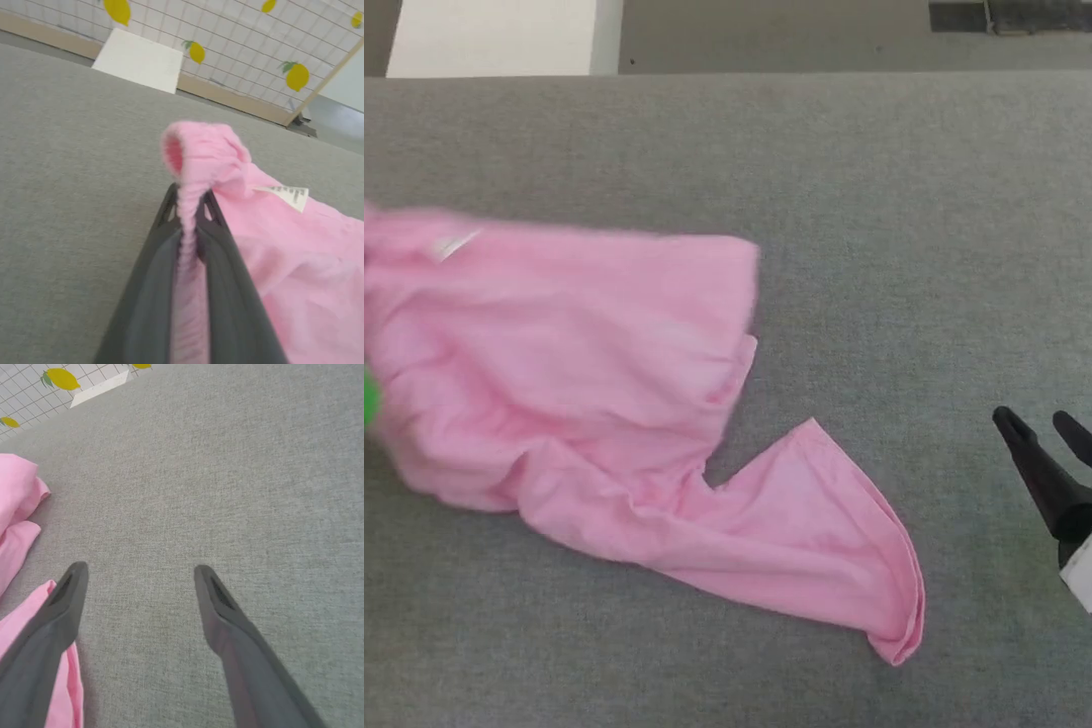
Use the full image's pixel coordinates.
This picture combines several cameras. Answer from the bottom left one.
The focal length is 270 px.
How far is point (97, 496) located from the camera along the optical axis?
0.749ft

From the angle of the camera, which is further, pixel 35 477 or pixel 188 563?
pixel 35 477

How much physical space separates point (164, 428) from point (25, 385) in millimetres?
855

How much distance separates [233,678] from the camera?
74 mm

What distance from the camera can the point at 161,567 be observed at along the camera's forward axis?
176 mm

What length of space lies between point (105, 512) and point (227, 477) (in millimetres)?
98

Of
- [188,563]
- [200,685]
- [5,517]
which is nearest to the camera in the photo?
[200,685]

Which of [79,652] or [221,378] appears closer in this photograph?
[79,652]

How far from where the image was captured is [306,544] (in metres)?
0.15

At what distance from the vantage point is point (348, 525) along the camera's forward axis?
15.0 cm

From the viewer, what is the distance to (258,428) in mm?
198

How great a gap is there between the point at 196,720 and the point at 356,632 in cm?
8.4

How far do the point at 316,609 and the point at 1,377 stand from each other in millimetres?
1067

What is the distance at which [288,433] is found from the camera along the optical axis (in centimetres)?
18.7

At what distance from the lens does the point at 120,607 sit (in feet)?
0.57

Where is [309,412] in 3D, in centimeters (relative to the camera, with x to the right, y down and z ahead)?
(8.1, -8.6, 18.9)

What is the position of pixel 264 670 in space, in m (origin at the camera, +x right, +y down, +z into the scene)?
(0.019, 0.030, 0.068)

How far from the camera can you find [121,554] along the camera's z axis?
19.2cm

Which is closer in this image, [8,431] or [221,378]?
[221,378]

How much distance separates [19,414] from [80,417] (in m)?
0.81

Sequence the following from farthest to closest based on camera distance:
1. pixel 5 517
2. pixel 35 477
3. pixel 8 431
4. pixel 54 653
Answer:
pixel 8 431, pixel 35 477, pixel 5 517, pixel 54 653

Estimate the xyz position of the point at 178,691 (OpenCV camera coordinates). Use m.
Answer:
(-0.002, 0.077, 0.144)

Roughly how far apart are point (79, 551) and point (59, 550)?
2.4cm
